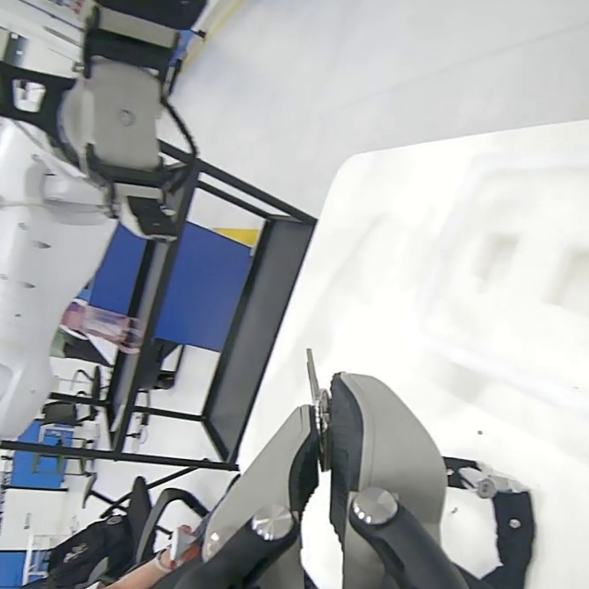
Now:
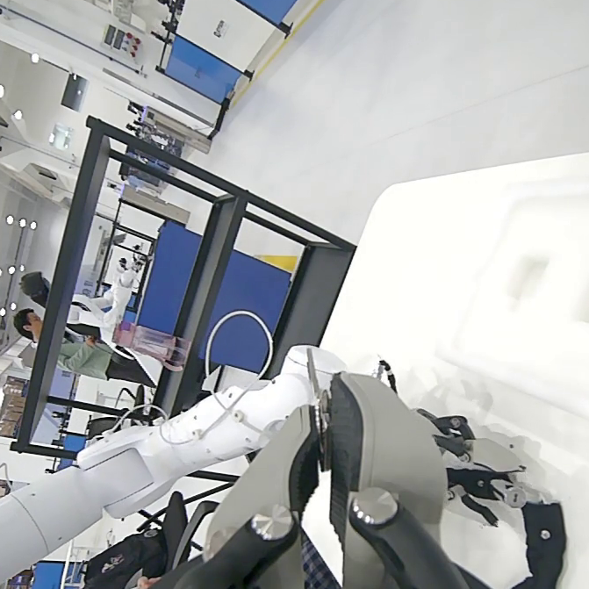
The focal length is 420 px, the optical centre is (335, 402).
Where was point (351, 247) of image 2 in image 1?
[312, 220]
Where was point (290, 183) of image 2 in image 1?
[248, 152]
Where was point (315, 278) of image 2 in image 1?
[276, 254]
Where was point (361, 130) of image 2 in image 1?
[322, 95]
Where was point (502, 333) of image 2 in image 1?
[470, 315]
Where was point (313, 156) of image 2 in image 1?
[273, 123]
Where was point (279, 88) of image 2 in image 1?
[234, 48]
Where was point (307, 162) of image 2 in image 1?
[266, 129]
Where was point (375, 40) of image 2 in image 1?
[335, 0]
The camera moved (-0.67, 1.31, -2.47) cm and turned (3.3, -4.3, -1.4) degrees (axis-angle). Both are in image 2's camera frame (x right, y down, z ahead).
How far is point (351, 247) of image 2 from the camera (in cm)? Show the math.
In image 1: (312, 220)
Lens distortion: small
With the camera's turn undone = (312, 220) rotated by (-3.3, 4.3, 1.4) degrees = (348, 248)
Parallax in x = 348 − 351 = -3 px, too small to triangulate
Depth by eye ≈ 117.3 cm
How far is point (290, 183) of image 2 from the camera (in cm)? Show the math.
In image 1: (248, 152)
Lens distortion: small
With the camera's turn undone = (248, 152) rotated by (-3.3, 4.3, 1.4) degrees = (288, 185)
Parallax in x = 288 − 290 = -2 px, too small to triangulate
Depth by eye ≈ 286.9 cm
